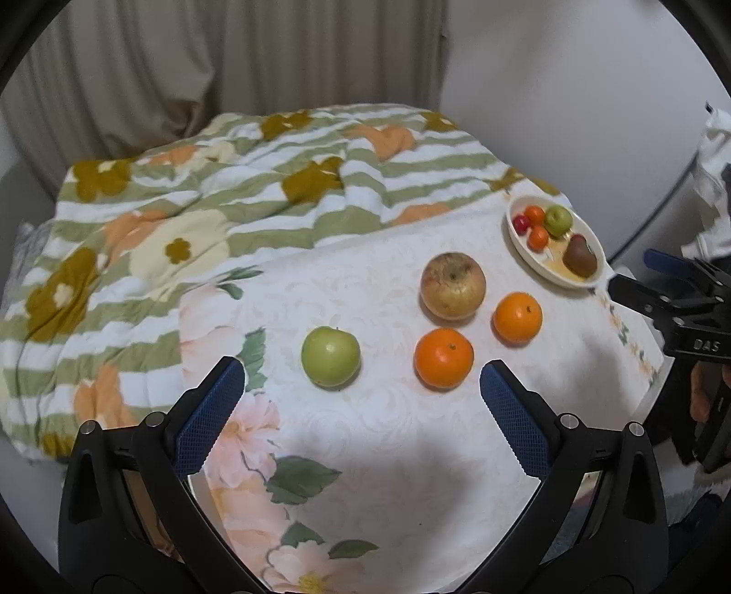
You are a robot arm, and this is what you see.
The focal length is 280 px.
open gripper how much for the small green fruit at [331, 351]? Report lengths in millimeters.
That'd be about 52 millimeters.
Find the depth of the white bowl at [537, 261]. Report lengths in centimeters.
Approximately 32 centimeters.
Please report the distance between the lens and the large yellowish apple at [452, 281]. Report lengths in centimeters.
Roughly 27 centimeters from the viewpoint.
